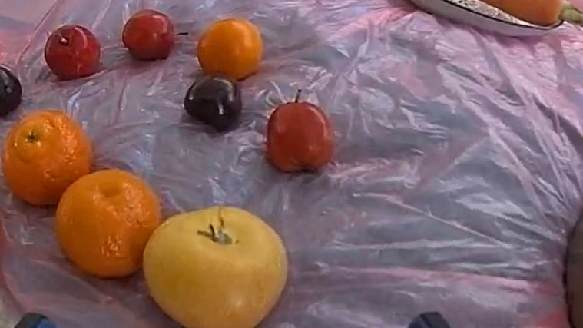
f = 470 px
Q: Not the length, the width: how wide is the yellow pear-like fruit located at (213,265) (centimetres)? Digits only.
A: 5.1
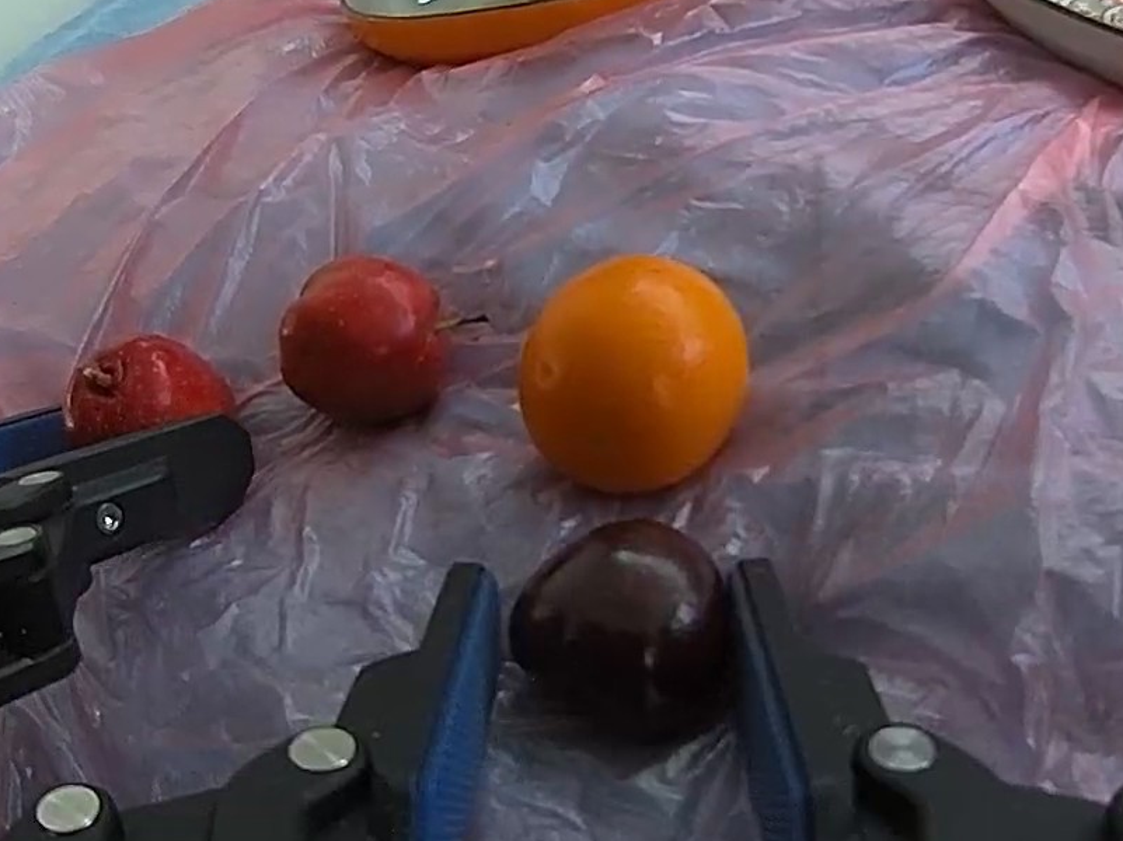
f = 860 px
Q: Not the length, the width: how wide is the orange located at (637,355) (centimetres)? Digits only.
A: 3.6
